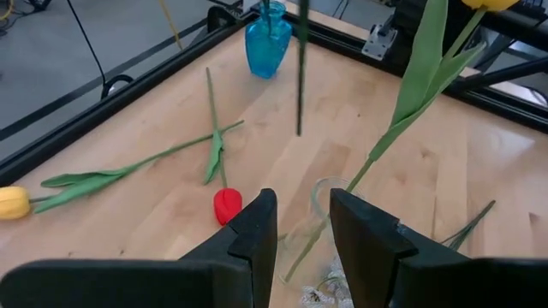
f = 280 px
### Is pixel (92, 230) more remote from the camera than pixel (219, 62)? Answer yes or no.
no

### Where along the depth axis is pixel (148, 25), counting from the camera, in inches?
91.2 inches

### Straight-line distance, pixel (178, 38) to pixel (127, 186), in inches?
87.8 inches

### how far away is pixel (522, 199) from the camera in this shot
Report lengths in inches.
17.5 inches

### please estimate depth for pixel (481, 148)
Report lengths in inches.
20.2 inches

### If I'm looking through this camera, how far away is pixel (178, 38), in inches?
88.4 inches

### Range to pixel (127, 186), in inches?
13.8 inches

